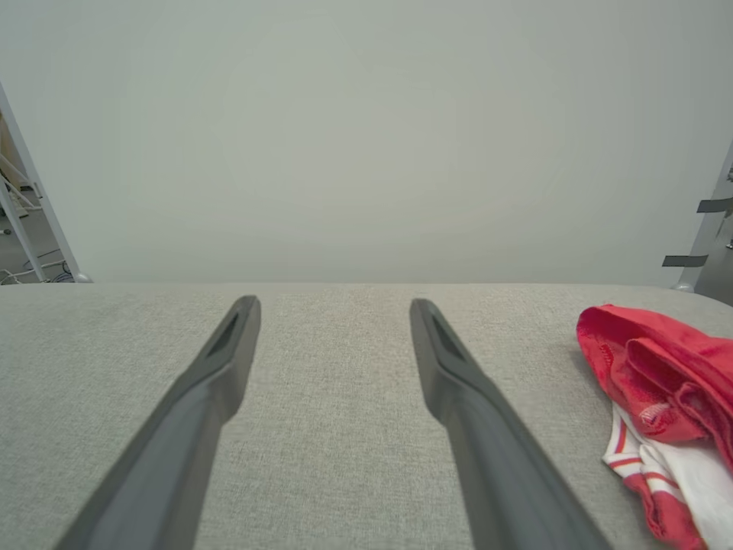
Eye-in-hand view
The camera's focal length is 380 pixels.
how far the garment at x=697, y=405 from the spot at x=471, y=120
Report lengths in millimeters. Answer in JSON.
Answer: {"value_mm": 455}
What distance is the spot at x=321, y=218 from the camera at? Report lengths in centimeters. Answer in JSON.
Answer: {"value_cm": 66.0}
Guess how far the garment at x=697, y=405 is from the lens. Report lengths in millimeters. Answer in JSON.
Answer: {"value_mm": 228}
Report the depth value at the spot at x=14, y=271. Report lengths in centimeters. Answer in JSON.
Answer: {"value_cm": 142.0}
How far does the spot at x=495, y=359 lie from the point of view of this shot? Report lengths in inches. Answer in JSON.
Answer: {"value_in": 12.7}
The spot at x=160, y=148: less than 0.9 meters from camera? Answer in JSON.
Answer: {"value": true}
